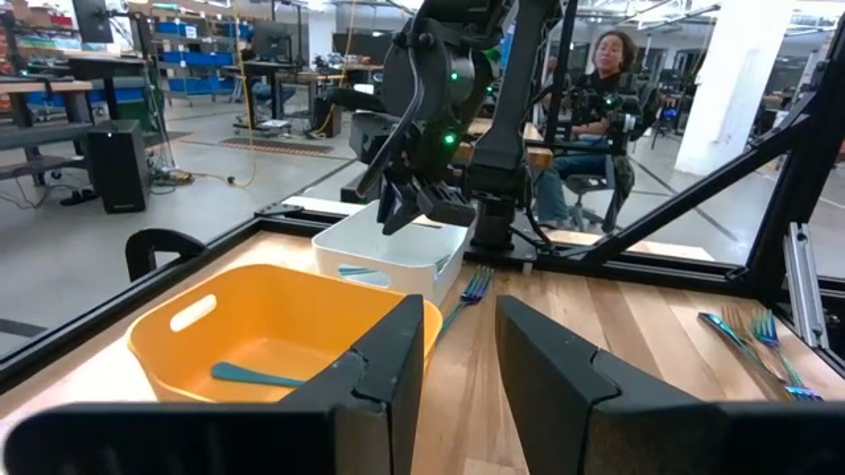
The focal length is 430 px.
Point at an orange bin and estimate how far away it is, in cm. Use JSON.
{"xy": [271, 318], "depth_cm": 40.7}
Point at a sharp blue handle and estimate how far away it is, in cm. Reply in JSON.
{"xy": [227, 371], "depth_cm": 36.7}
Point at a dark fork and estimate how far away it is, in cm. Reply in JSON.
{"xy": [482, 277], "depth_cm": 57.5}
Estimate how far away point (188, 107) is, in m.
5.430
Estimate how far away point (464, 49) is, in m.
0.372
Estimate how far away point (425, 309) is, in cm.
35.0
